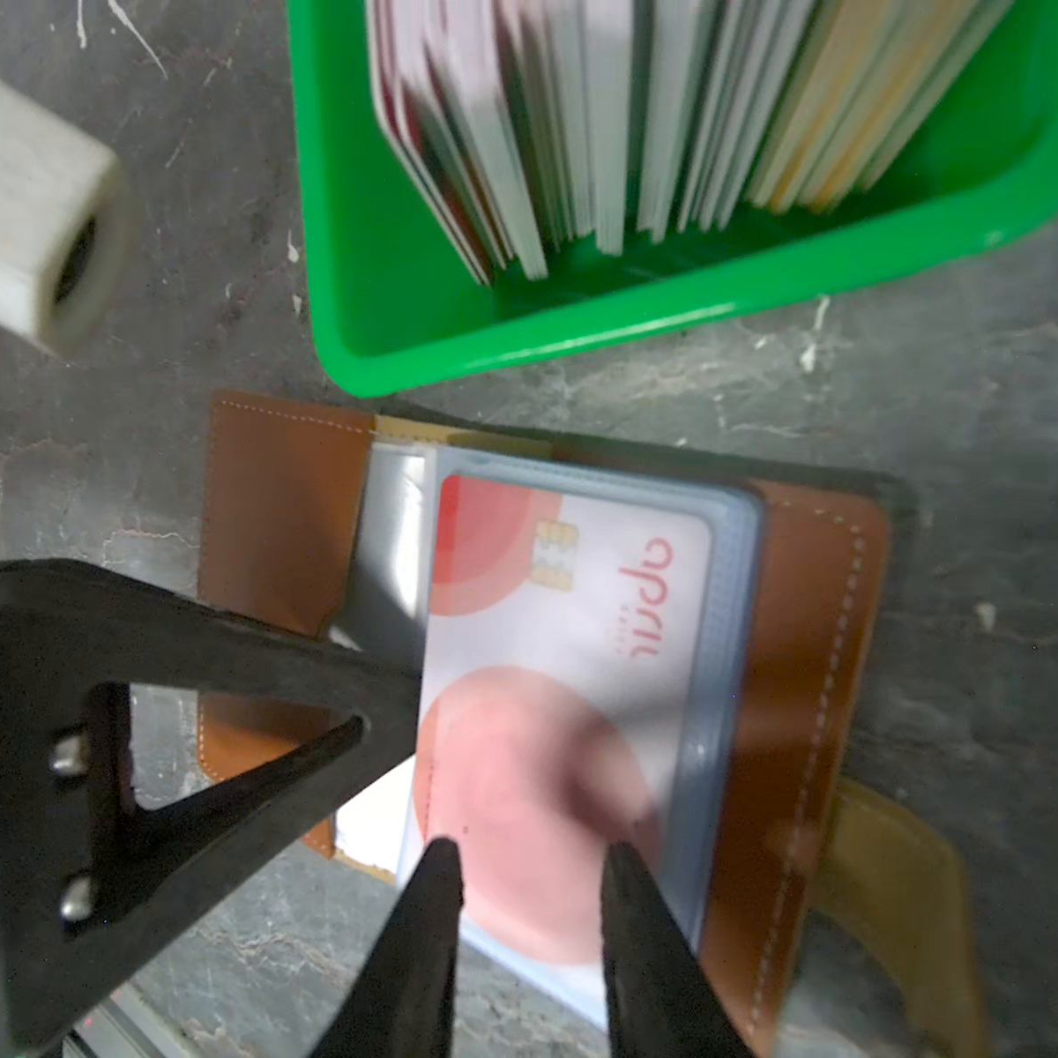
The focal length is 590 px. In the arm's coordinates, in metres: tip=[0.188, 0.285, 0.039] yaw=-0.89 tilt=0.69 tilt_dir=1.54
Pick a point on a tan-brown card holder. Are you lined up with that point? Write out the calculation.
Tan-brown card holder: at (811, 642)
Where the gripper would land if lowered straight down: (570, 824)
Error right in the image: about 0.040 m
Error up in the image: about 0.035 m
Image right, in the arm's axes = (cos(yaw), sin(yaw)) = (cos(-0.89), sin(-0.89)) = (0.629, -0.777)
Image up, in the arm's axes = (-sin(yaw), cos(yaw)) = (0.777, 0.629)
Move = error right * image right + error up * image up = 0.040 * (0.629, -0.777) + 0.035 * (0.777, 0.629) = (0.052, -0.009) m
Target = tip + move = (0.188, 0.285) + (0.052, -0.009) = (0.240, 0.276) m
Distance to move = sqrt(0.052^2 + (-0.009)^2) = 0.053 m
Lined up (within 0.02 m)? 0.053 >= 0.02, so no
